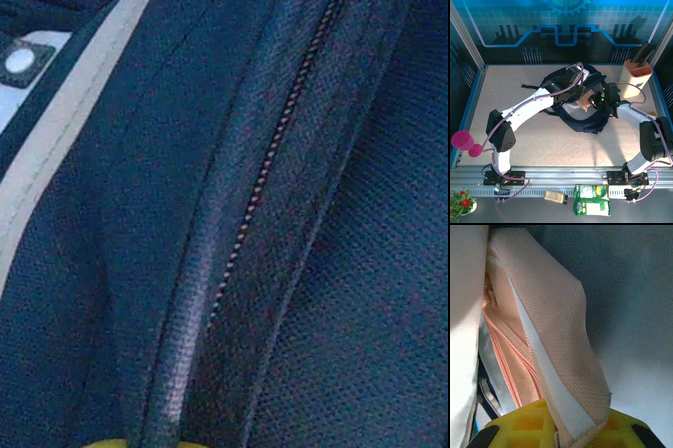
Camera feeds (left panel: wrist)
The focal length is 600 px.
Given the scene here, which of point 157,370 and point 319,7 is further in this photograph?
point 319,7

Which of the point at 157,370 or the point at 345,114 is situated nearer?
the point at 157,370

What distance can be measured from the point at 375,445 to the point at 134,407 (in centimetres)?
3.4

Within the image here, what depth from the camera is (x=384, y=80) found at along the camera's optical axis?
0.107 metres

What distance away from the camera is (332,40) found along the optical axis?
101 mm

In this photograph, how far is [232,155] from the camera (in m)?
0.087

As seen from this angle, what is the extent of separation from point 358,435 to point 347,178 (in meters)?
0.040

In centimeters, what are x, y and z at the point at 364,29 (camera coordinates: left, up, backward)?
(-2.3, 3.2, -10.5)

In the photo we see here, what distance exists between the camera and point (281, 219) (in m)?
0.094

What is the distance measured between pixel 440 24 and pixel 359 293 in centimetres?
4.9

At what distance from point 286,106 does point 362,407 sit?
0.046m

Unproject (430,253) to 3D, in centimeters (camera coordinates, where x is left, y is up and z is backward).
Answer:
(-3.0, -0.5, -9.2)

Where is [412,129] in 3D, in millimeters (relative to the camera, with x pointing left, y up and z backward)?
(-29, 15, -100)

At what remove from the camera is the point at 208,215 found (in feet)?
0.277

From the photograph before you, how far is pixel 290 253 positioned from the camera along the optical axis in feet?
0.310

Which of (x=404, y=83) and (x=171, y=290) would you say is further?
(x=404, y=83)

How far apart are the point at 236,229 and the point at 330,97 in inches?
1.12

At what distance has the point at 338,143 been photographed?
10.1 centimetres

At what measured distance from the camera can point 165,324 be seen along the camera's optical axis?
0.262 feet

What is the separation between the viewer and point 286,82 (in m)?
0.095
